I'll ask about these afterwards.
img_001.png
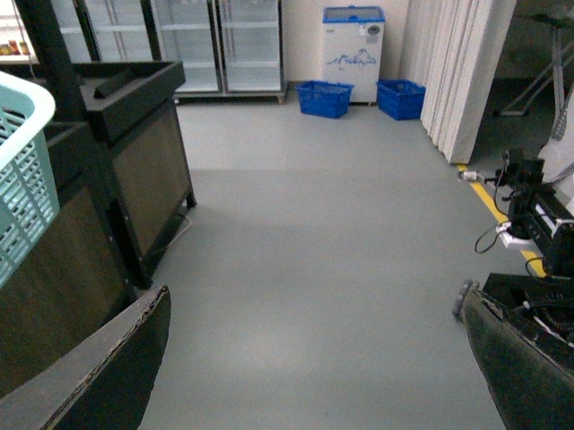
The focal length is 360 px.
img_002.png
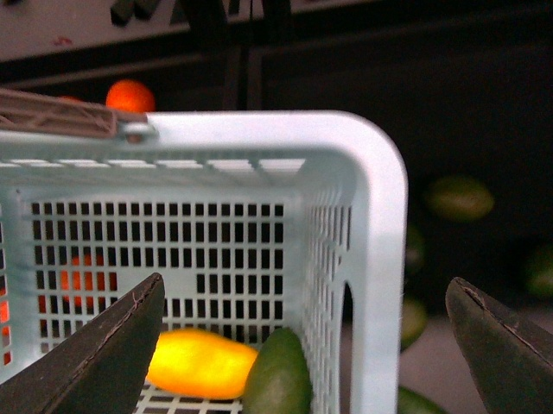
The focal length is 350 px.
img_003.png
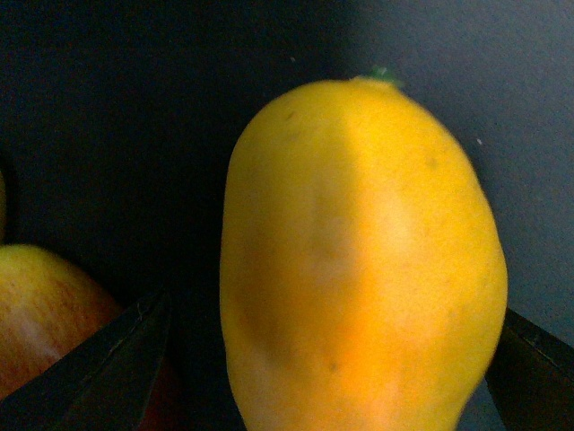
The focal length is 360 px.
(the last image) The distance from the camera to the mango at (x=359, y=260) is 6 cm.
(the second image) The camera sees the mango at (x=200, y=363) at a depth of 32 cm.
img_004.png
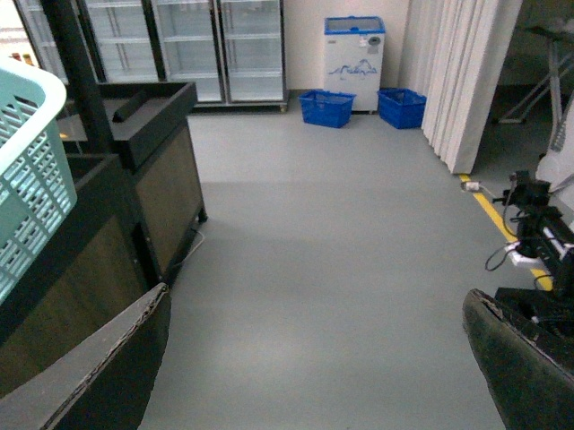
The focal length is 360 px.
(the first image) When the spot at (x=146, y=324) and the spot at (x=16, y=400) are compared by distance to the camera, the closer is the spot at (x=16, y=400).
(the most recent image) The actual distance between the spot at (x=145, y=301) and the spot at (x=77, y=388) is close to 3 cm.
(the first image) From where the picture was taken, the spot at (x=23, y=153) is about 34 cm away.
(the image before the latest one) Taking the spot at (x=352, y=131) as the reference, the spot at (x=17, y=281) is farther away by 5 cm.
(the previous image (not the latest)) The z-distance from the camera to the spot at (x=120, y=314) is 8 cm.
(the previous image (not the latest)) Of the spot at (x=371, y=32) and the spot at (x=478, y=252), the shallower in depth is the spot at (x=478, y=252).
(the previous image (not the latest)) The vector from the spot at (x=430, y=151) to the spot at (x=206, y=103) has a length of 8 cm.
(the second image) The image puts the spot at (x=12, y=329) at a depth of 36 cm.
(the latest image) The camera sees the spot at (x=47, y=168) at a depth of 37 cm.
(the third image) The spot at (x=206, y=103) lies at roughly 12 cm from the camera.
